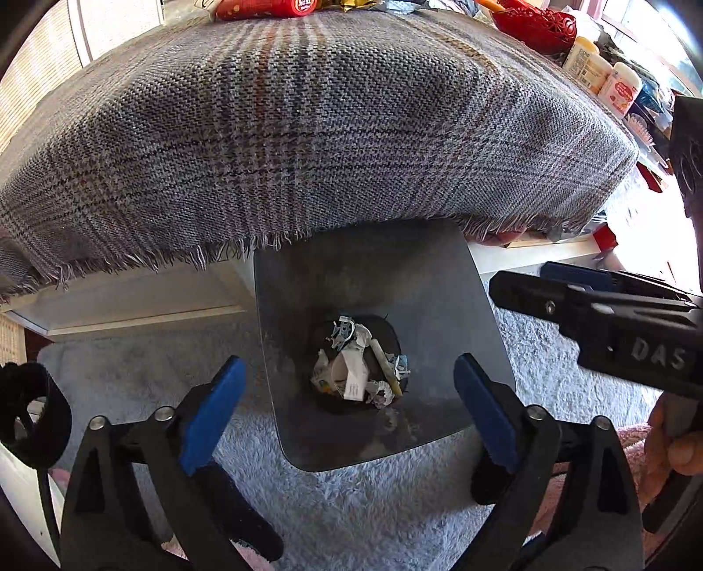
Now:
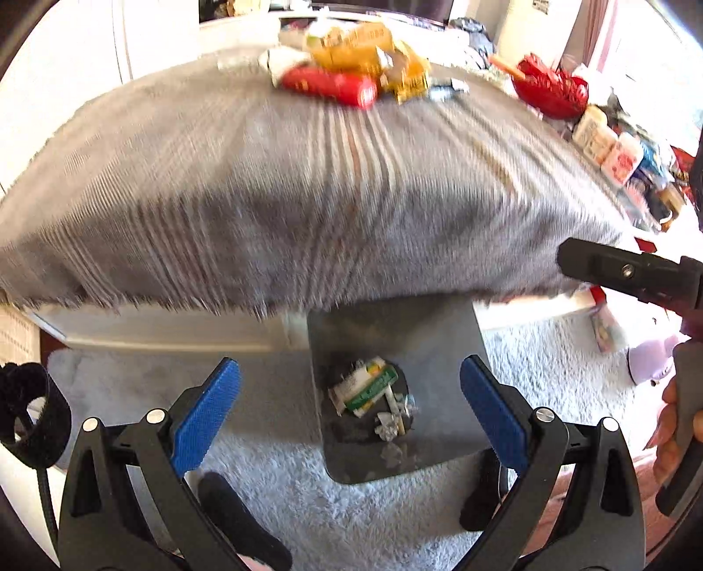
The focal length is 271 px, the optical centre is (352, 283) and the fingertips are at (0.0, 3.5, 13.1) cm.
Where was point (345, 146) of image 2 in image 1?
[263, 35]
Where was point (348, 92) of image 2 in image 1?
[280, 2]
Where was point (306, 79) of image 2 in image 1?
[240, 4]
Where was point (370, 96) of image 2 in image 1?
[308, 3]
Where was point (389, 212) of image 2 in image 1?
[313, 89]
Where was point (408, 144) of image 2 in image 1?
[347, 28]
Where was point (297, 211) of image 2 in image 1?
[194, 107]
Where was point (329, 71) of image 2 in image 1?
out of view
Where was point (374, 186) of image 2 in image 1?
[285, 54]
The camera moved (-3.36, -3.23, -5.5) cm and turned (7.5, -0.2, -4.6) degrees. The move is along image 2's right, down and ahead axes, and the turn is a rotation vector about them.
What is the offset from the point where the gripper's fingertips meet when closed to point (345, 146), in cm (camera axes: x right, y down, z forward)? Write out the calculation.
In image 1: (263, 35)
Lens distortion: too large to triangulate
Estimated depth ≈ 16.6 cm
Right of the camera ≈ -0.4 cm
Down from the camera ≈ -9.2 cm
From the fingertips = (right, down, depth) − fingertips = (-0.4, -9.2, 16.6) − (0.0, 3.5, 13.1) = (-0.4, -12.7, 3.5) cm
Between the fingers? no
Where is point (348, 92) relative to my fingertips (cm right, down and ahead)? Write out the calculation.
In image 1: (280, 2)
Lens distortion: too large to triangulate
Estimated depth ≈ 19.3 cm
Right of the camera ≈ -0.3 cm
Down from the camera ≈ -16.5 cm
From the fingertips = (right, down, depth) − fingertips = (-0.3, -16.5, 19.3) − (0.0, 3.5, 13.1) = (-0.3, -20.0, 6.2) cm
Between the fingers? no
